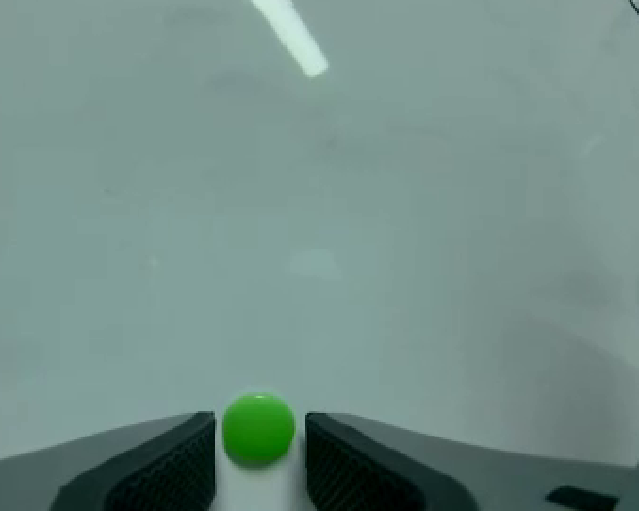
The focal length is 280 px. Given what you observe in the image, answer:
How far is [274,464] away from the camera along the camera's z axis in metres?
0.107

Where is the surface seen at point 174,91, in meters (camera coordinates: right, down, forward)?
(-0.067, -0.082, 0.117)

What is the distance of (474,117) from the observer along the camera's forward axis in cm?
14.9

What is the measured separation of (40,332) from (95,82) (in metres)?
0.133

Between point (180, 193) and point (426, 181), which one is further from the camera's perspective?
point (426, 181)

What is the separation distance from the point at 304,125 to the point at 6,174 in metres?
0.159

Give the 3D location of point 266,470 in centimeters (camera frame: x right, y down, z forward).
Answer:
(-2.0, 9.7, 10.6)

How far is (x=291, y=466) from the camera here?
109 mm

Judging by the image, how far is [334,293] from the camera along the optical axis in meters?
0.120

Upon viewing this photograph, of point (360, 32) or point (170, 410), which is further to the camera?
point (360, 32)

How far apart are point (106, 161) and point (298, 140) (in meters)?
0.090

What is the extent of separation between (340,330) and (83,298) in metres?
0.115

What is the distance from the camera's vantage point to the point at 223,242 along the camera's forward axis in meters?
0.113

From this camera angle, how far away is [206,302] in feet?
0.357

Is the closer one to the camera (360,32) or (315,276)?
(315,276)

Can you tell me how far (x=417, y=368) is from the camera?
0.409ft

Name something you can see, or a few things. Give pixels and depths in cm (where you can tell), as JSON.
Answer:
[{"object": "small green magnet", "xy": [261, 430]}, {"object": "whiteboard", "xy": [276, 193], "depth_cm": 12.0}]

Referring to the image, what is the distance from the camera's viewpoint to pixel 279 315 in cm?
11.4
